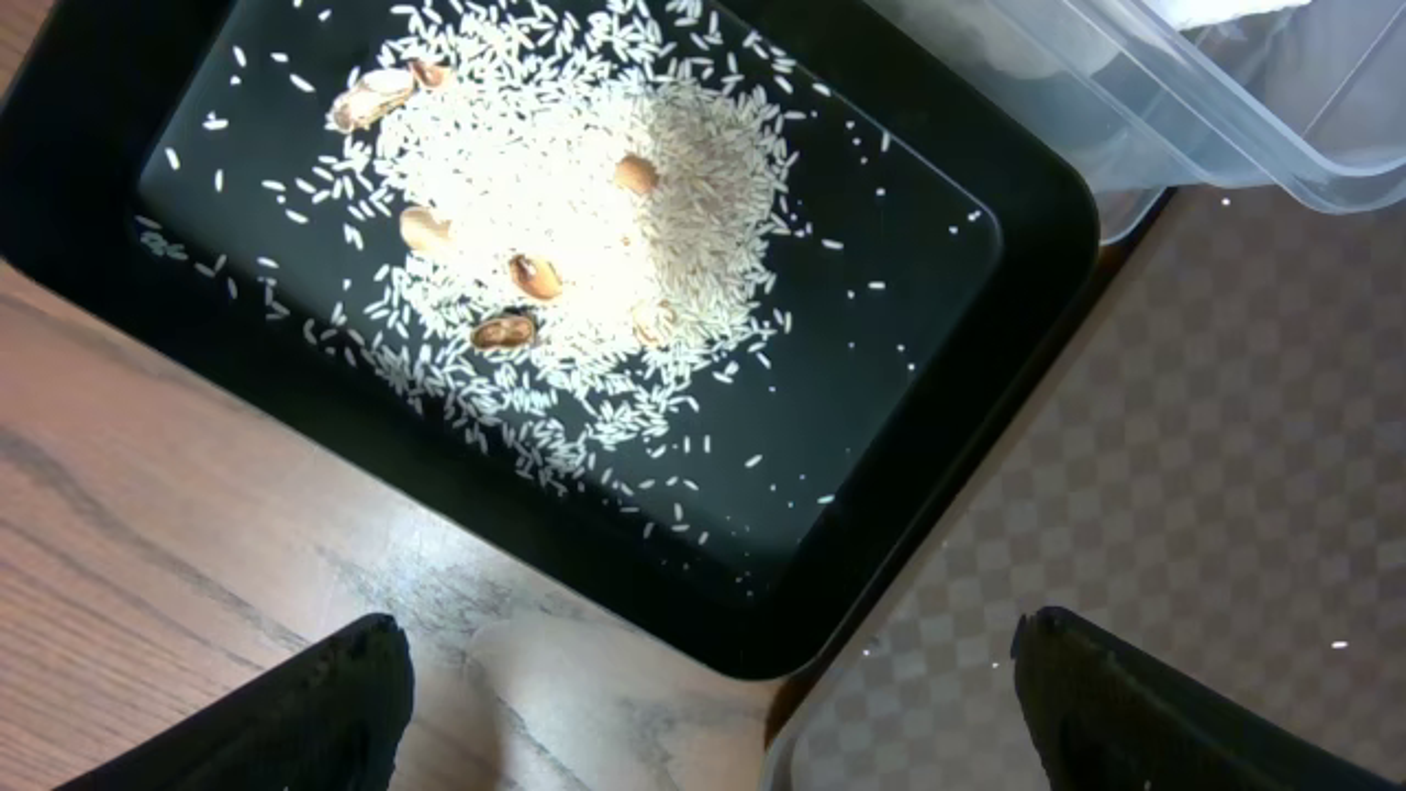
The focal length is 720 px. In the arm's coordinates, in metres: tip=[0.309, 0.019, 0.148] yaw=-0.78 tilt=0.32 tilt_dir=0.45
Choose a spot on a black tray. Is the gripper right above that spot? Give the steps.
Black tray: at (750, 596)
Spot straight below the gripper: (656, 426)
Offset right in the picture ~ 0.035 m
Offset up in the picture ~ -0.064 m
Picture right, in the arm's axes = (cos(yaw), sin(yaw)) = (cos(-0.78), sin(-0.78)) = (0.711, -0.703)
Picture up, in the arm's axes = (-sin(yaw), cos(yaw)) = (0.703, 0.711)
Move = offset right * picture right + offset up * picture up = 0.035 * (0.711, -0.703) + (-0.064) * (0.703, 0.711) = (-0.020, -0.070) m
Target = tip + move = (0.309, 0.019) + (-0.020, -0.070) = (0.289, -0.051) m
Length of the move = sqrt((-0.020)**2 + (-0.070)**2) = 0.073 m
Lined up (within 0.02 m)? 0.073 >= 0.02, so no
